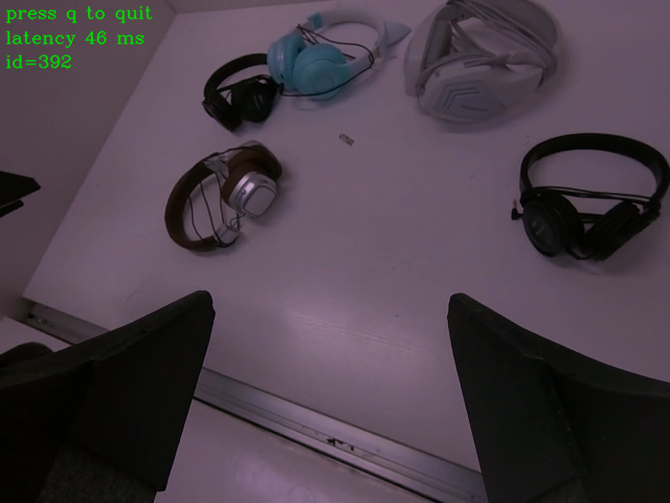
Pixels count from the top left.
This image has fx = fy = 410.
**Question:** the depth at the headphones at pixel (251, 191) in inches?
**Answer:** 22.7 in

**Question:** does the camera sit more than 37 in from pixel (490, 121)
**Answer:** no

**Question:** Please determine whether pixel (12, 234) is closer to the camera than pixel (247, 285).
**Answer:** no

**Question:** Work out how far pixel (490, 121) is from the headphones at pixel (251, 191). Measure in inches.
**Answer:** 13.6 in

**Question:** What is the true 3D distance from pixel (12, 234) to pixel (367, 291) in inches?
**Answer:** 25.4 in

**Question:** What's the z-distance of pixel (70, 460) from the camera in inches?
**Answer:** 2.9 in

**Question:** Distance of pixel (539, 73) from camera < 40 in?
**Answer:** yes

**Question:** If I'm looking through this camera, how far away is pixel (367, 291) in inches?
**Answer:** 21.0 in

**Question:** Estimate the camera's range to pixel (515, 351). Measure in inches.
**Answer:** 3.6 in

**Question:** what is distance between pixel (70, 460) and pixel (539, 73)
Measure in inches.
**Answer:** 23.2 in

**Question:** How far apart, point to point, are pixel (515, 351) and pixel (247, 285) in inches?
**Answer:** 21.2 in

